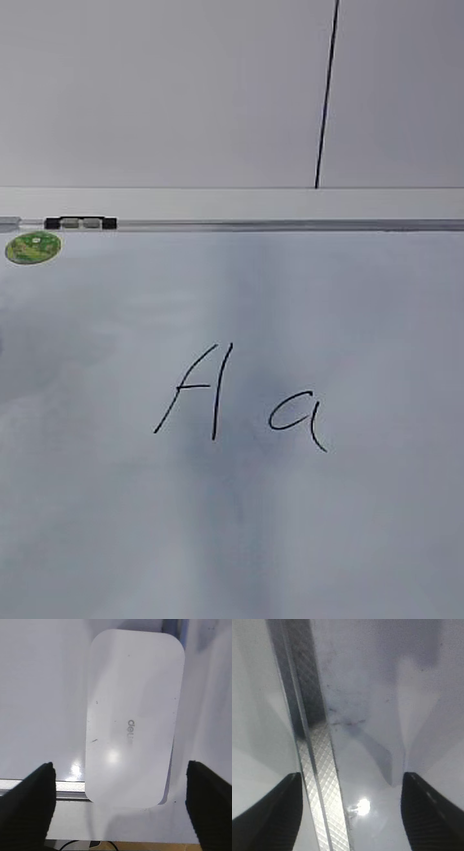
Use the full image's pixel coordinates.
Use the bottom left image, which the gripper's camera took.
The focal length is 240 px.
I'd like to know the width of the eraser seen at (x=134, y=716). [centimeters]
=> roughly 6.1 cm
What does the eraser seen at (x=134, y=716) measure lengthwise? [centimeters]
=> roughly 13.3 cm
